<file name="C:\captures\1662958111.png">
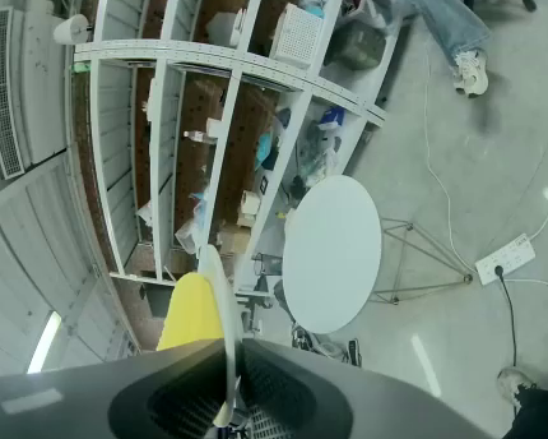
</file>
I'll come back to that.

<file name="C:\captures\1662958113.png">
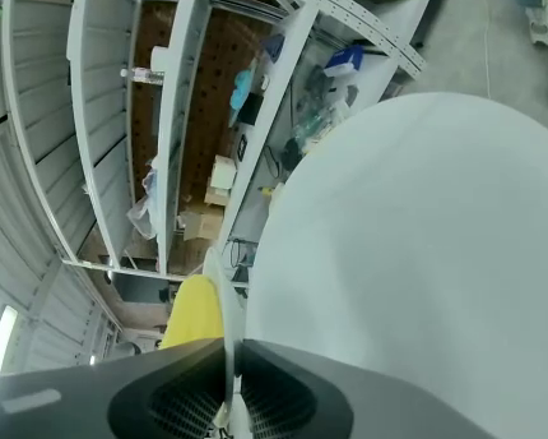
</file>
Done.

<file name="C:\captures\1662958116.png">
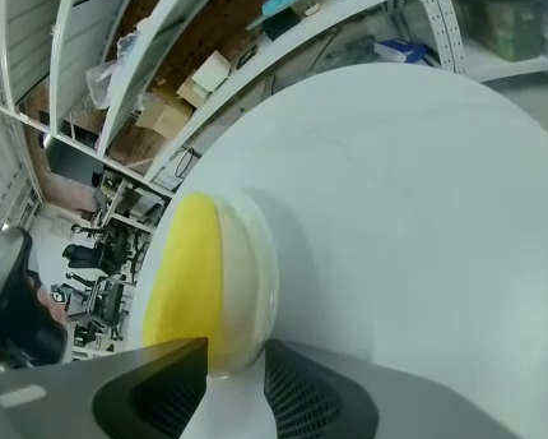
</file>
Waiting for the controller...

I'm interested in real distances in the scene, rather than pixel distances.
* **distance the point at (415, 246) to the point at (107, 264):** 2.83 m.
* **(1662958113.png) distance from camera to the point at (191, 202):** 1.16 m.
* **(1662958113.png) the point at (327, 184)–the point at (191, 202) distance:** 1.09 m.
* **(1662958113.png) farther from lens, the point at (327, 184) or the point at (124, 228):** The point at (124, 228).
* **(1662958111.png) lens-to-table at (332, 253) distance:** 0.54 m.
